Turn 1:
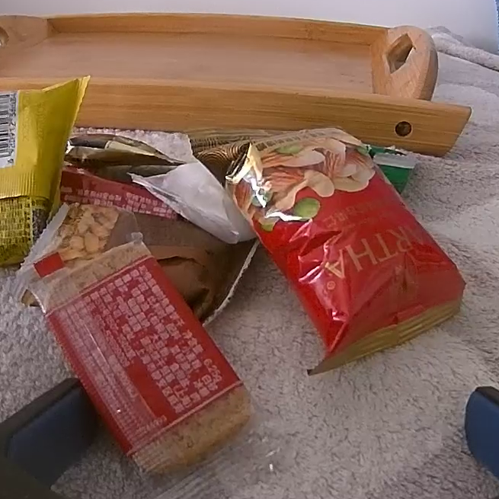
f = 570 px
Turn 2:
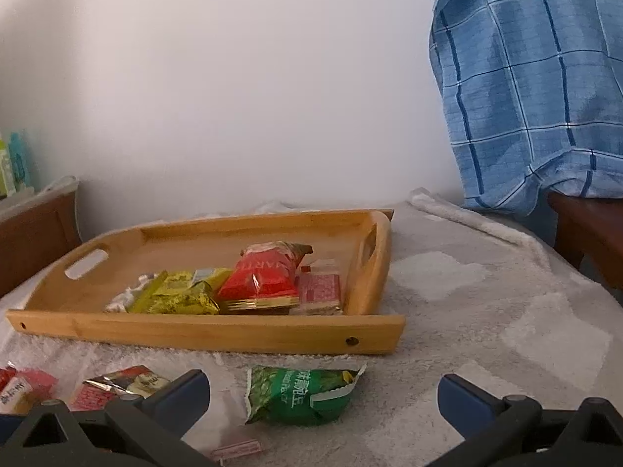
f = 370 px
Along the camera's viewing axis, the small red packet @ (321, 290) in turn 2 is 11 in out.
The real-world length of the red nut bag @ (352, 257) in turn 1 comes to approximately 3 in.
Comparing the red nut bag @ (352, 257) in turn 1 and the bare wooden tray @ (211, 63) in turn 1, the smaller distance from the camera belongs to the red nut bag.
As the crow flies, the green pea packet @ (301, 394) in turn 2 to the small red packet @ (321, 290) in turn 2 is 4 in.
